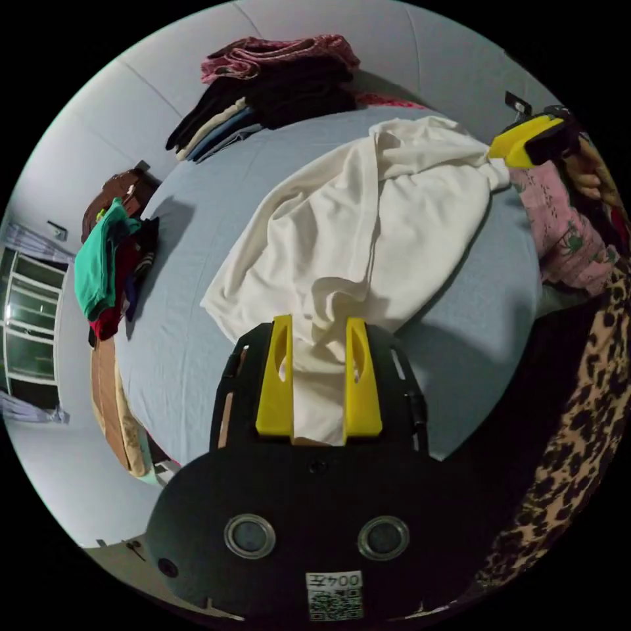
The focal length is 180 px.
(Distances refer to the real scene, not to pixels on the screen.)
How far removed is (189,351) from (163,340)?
12.3cm

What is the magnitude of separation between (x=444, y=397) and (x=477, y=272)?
17.8cm

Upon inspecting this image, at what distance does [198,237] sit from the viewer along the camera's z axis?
0.359m

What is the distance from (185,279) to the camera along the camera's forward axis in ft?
1.128

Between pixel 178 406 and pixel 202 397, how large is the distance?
0.094m

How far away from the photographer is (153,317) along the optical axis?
37.3 centimetres

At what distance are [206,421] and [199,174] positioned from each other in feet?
2.511

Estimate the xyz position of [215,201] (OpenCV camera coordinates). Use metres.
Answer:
(-0.261, -0.304, 0.371)

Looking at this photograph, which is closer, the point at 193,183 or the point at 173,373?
the point at 173,373

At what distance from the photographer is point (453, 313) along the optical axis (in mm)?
203

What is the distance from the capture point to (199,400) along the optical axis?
0.943 feet

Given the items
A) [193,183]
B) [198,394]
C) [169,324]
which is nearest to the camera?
[198,394]

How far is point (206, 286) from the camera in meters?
0.319

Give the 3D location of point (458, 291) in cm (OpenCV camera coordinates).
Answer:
(18.8, -3.9, 20.4)

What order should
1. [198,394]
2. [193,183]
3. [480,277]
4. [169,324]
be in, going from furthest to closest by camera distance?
[193,183], [169,324], [198,394], [480,277]

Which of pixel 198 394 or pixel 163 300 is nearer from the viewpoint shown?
pixel 198 394

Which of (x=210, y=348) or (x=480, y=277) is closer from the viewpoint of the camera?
(x=480, y=277)

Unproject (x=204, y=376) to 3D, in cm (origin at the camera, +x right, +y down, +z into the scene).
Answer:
(-20.6, 10.0, 29.1)

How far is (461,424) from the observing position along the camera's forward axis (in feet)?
0.571

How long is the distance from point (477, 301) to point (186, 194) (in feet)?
2.678

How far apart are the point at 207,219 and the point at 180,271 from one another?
0.140m

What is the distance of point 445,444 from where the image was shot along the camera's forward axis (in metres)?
0.175

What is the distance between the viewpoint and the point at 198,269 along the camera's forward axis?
336 millimetres
